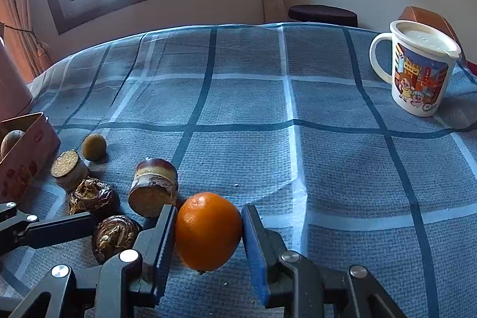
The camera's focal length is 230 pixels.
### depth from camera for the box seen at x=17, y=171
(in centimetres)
19.9 centimetres.

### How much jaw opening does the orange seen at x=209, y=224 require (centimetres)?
3.2 centimetres.

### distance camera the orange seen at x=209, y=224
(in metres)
0.103 metres.

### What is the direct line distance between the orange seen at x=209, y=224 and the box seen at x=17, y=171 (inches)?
9.3 inches.

